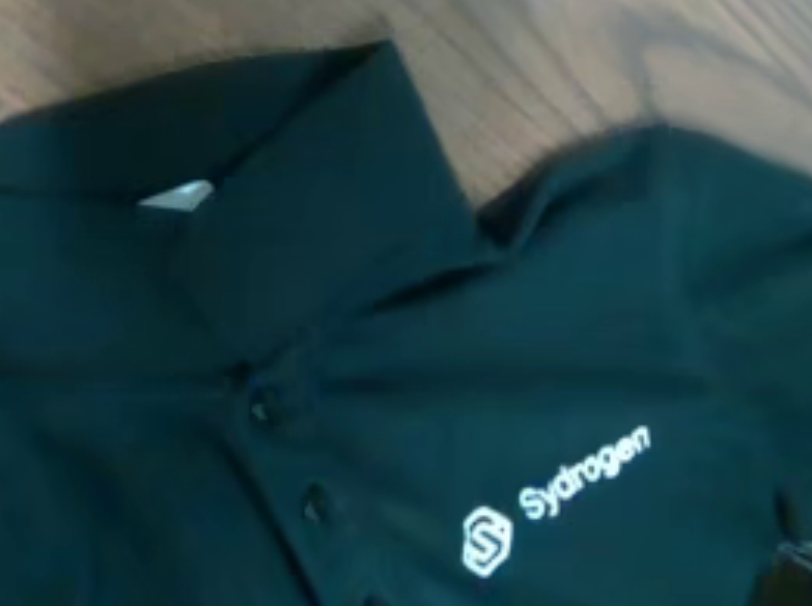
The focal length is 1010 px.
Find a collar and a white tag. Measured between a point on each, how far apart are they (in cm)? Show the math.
Collar: pixel (331, 222), depth ~ 35.8 cm
White tag: pixel (182, 197), depth ~ 34.9 cm
Difference across the image ~ 5.3 cm
Depth difference = 35.8 - 34.9 = 0.9 cm
Distance = sqrt(difference across the image**2 + depth difference**2) = sqrt(5.3**2 + 0.9**2) = 5.4 cm
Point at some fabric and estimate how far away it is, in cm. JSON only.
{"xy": [331, 514], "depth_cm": 34.8}
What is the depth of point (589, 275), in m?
0.390
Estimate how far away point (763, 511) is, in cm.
41.5
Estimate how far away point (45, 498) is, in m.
0.319
